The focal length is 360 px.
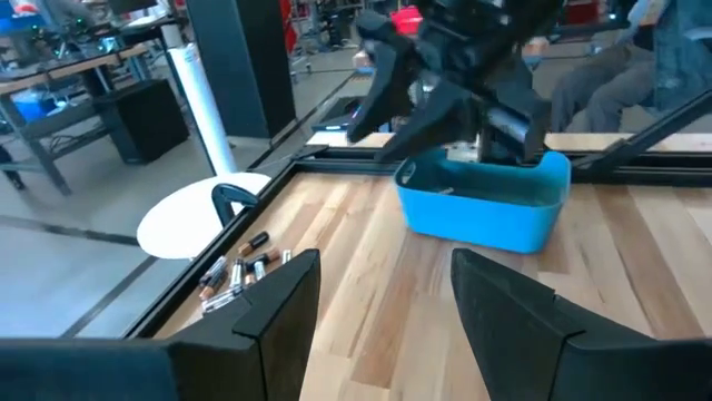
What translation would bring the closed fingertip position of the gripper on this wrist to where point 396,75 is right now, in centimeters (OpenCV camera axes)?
(2.0, -11.9, 17.2)

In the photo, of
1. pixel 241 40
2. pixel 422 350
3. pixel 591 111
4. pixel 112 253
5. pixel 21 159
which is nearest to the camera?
pixel 422 350

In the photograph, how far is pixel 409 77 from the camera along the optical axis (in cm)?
29.4

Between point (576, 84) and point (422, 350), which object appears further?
point (576, 84)

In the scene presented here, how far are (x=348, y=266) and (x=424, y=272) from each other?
0.314 feet

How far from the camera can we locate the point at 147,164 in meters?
3.230

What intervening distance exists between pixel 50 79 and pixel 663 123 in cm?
368.8

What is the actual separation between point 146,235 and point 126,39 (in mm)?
3474

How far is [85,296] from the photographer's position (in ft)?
6.113

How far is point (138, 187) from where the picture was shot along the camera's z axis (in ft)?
9.393

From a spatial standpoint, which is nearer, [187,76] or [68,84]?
[187,76]

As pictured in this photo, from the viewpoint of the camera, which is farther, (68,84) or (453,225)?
(68,84)

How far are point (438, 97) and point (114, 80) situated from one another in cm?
405.6

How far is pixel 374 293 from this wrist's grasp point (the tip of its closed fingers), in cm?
31.9

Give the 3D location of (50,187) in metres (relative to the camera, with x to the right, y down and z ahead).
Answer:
(-2.664, -0.137, 3.087)

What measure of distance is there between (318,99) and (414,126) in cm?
395.1

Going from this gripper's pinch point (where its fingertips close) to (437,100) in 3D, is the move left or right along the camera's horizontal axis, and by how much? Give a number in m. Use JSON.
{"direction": "right", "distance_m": 0.046}

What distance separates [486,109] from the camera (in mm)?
248

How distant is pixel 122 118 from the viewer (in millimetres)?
2967

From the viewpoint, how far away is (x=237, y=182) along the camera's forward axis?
1123 millimetres

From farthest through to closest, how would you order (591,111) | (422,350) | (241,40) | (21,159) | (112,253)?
(21,159), (241,40), (112,253), (591,111), (422,350)

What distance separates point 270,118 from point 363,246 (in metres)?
2.987

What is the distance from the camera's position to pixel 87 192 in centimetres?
290.7

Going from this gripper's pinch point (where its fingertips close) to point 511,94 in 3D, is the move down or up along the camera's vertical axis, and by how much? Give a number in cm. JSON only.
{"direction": "up", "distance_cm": 8.9}

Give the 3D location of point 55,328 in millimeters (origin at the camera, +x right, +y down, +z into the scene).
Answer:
(-1446, 593, 1700)

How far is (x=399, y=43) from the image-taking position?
28.3cm

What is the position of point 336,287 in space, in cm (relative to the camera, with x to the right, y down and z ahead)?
(-2.6, 10.1, 43.2)
